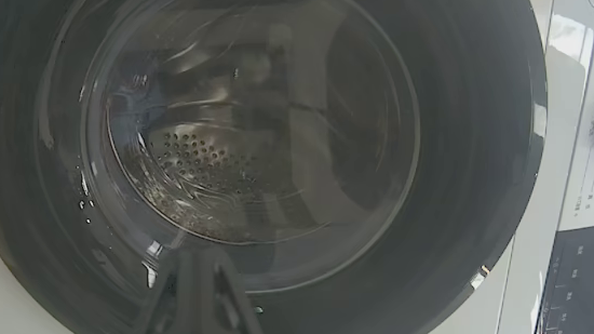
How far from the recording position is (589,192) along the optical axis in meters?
0.483

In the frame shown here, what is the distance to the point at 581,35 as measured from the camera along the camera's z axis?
0.417 meters

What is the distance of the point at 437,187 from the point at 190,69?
0.746 ft

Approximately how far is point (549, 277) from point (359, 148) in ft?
0.721

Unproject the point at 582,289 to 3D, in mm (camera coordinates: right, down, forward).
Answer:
(261, 113, 531)

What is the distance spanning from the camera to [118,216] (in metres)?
0.457

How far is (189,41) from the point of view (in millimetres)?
421

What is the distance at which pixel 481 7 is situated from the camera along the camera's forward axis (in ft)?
1.277

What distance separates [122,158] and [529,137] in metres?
0.332

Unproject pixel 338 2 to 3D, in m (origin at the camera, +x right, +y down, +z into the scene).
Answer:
(0.030, -0.124, 0.405)

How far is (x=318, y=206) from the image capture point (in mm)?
484

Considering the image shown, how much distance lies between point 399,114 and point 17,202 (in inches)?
12.67

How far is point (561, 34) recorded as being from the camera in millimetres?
416

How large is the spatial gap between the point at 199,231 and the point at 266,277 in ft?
0.251

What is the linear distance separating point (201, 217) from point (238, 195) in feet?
0.135

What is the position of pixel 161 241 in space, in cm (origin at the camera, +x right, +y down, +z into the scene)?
(-12.8, 7.1, 48.3)

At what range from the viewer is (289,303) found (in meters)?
0.487

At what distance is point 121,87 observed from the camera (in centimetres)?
42.9
